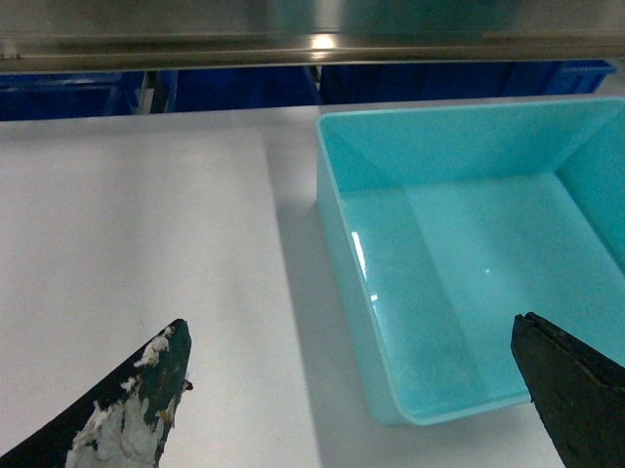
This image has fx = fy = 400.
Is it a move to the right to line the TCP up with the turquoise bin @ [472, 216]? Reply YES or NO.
YES

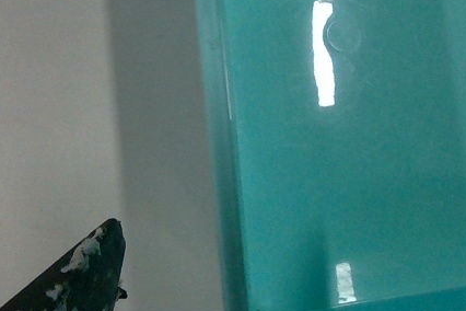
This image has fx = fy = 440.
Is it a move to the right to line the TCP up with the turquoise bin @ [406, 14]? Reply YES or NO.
YES

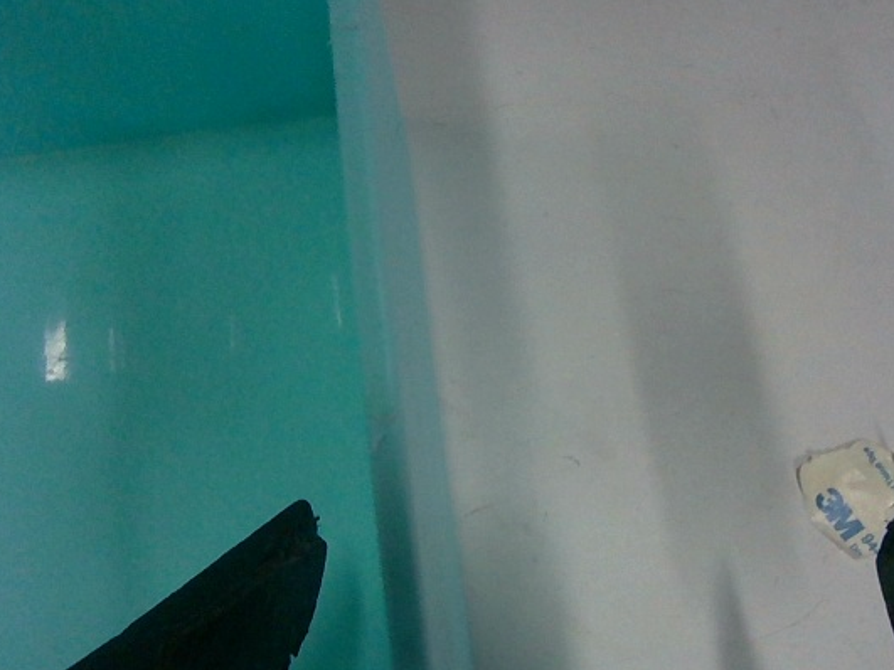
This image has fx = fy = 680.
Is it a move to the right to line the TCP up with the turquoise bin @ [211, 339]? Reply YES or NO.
NO

